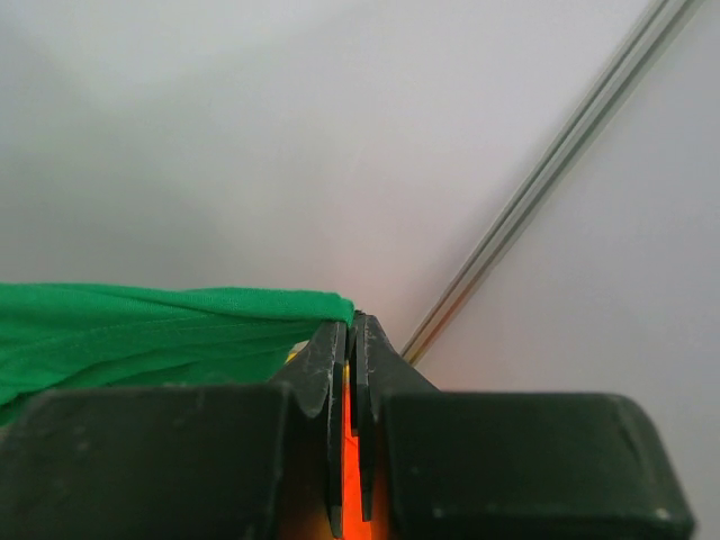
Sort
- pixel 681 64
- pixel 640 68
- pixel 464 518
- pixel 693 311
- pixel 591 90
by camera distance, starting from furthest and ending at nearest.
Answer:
1. pixel 591 90
2. pixel 640 68
3. pixel 681 64
4. pixel 693 311
5. pixel 464 518

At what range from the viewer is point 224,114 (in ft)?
1.780

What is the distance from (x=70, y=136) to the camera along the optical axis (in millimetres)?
553

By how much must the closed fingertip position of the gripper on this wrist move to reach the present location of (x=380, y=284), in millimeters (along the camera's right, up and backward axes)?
(35, -7, -603)

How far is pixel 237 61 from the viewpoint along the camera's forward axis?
0.501 m

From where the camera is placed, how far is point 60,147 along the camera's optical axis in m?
0.562

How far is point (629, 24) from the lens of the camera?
0.485m

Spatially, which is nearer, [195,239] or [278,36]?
[278,36]

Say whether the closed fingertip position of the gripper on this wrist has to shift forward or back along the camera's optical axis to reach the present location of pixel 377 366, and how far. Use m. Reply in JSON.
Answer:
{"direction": "back", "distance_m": 0.055}

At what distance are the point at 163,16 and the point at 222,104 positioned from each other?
105mm

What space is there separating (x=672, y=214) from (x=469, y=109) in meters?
0.254

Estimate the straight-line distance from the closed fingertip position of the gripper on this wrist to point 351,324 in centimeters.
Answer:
2.1

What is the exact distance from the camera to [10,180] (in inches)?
23.27

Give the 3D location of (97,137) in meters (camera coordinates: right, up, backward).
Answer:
(-0.336, 0.168, -0.555)

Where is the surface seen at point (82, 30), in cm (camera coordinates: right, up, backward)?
(-30.3, 25.9, -47.4)

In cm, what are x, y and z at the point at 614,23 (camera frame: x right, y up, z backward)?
(28.1, 27.4, -48.4)

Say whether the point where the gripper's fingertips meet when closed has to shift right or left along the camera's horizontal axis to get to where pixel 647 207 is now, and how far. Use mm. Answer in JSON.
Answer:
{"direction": "right", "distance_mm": 302}

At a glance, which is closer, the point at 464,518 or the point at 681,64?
the point at 464,518

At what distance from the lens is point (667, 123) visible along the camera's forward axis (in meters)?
0.457

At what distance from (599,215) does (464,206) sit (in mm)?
188

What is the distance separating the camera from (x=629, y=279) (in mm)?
457

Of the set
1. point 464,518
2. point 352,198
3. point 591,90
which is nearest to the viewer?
point 464,518

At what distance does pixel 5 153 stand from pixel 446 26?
0.573 meters

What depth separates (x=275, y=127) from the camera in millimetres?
556

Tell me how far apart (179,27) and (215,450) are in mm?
555

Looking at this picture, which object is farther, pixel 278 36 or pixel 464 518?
pixel 278 36

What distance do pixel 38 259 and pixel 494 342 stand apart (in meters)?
0.714
